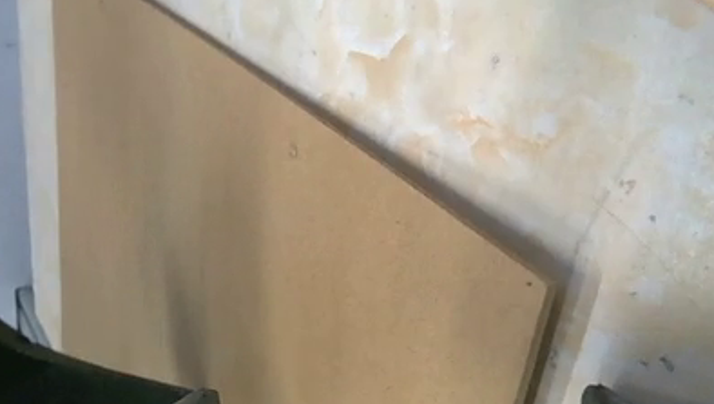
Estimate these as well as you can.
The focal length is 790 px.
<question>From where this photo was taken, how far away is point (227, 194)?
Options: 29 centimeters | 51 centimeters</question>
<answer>29 centimeters</answer>
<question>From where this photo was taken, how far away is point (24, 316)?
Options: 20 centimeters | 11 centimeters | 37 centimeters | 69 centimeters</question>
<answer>69 centimeters</answer>
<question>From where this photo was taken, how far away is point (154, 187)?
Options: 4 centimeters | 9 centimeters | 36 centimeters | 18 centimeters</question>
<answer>36 centimeters</answer>
